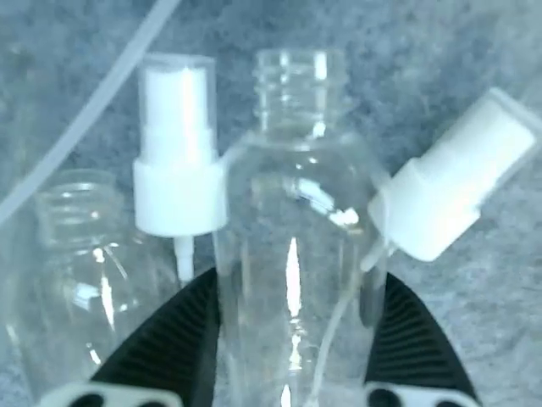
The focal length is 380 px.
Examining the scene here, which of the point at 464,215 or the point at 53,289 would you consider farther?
the point at 53,289

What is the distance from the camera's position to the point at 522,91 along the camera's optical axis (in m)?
0.10

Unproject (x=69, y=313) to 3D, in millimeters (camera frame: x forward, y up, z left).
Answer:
(127, -36, 70)

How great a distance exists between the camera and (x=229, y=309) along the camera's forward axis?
0.11 m

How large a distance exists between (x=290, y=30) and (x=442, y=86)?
0.138ft

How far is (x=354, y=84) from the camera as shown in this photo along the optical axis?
0.10m

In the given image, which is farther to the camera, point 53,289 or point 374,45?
point 53,289

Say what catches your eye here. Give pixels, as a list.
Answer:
- open bottle (292, 230)

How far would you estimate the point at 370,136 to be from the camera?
105 millimetres

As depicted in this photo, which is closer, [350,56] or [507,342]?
[350,56]

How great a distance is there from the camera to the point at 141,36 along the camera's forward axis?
0.10 meters

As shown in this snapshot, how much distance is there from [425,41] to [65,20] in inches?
3.57

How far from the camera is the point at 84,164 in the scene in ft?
0.36

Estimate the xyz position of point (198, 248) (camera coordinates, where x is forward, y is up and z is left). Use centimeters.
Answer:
(11.7, -1.4, 2.5)

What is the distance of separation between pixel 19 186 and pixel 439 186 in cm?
12.0

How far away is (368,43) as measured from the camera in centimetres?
9.6

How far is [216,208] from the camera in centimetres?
9.7

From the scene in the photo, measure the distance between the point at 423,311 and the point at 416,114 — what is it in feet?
0.17
